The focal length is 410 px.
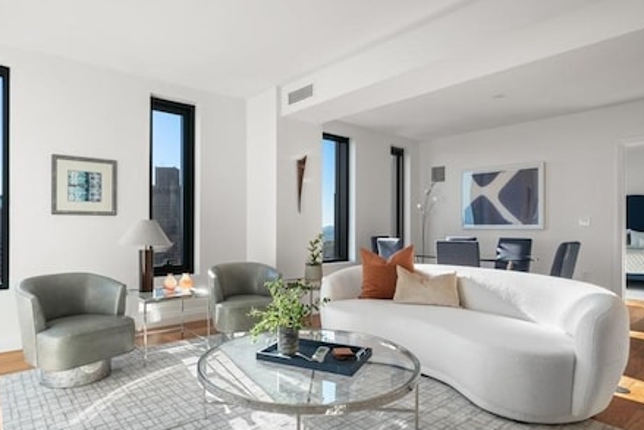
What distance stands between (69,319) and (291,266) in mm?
2594

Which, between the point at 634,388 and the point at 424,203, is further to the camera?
the point at 424,203

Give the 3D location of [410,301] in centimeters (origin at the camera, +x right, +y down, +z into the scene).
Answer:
(75, 75, 355)

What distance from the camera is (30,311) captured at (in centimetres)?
269

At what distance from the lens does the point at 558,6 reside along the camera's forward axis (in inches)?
109

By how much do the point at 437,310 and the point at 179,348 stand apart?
7.61 ft

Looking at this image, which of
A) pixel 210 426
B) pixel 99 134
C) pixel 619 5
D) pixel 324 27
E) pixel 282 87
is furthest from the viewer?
pixel 282 87

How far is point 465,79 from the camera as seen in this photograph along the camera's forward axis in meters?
3.76

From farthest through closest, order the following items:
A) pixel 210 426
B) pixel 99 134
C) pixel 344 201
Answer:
pixel 344 201, pixel 99 134, pixel 210 426

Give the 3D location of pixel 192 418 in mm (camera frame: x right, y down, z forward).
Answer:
(-769, 1209, 2363)

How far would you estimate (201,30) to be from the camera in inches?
136

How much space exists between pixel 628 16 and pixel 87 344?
427 centimetres

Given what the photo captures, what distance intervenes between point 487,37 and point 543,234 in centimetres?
407

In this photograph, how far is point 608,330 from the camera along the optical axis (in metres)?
2.30

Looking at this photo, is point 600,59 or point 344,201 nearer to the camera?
point 600,59

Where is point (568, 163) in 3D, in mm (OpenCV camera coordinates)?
(3461, -718, 5997)

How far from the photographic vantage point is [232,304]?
359 centimetres

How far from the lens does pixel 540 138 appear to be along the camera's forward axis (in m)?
6.28

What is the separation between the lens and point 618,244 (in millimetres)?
5497

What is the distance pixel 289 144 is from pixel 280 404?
375cm

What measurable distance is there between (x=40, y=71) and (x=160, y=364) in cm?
297

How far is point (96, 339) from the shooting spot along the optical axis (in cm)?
279
